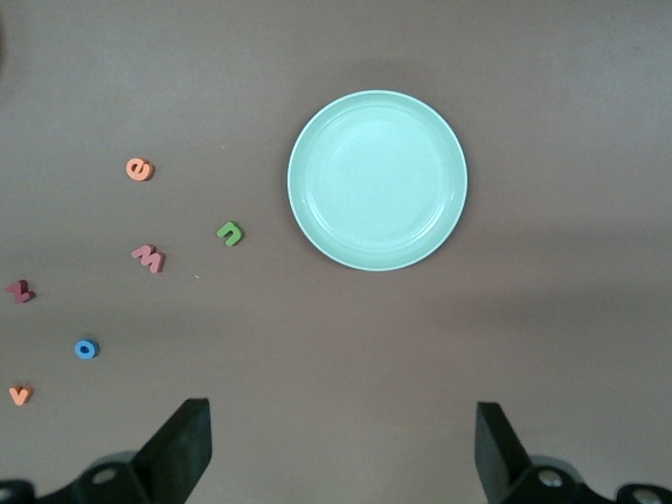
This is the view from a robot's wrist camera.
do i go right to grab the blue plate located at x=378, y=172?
yes
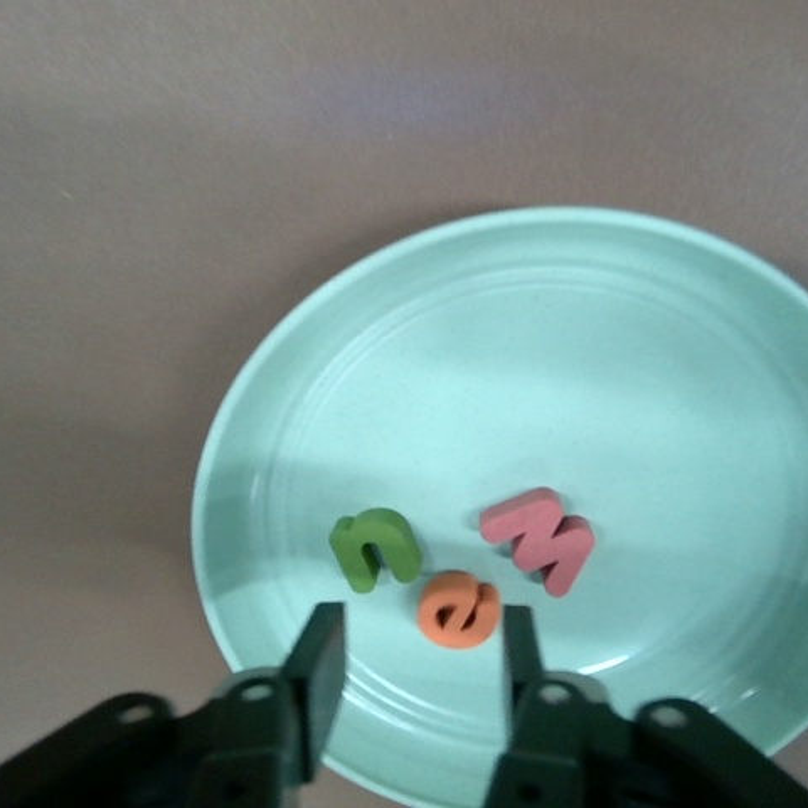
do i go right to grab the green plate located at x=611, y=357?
yes
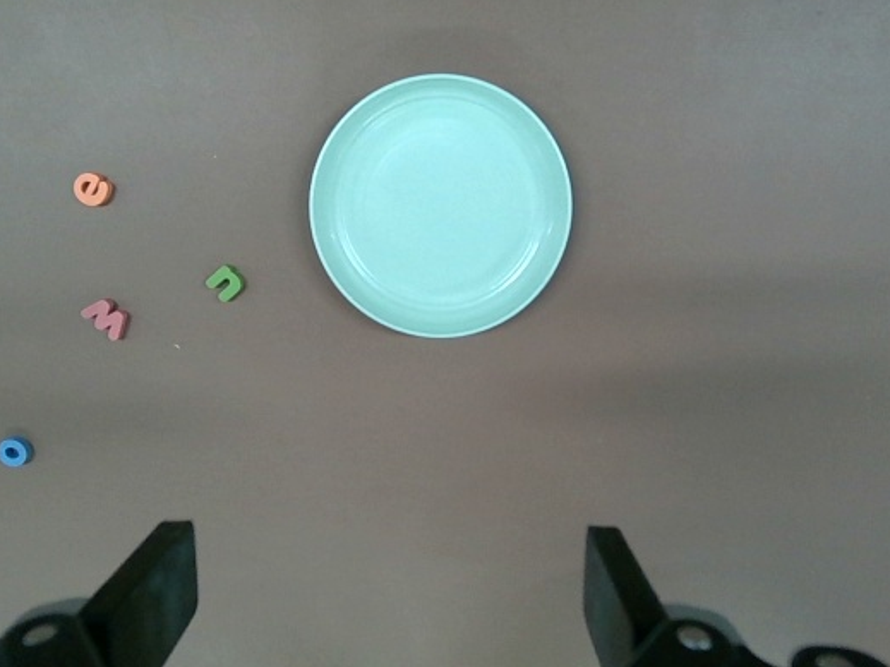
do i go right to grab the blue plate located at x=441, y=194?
yes
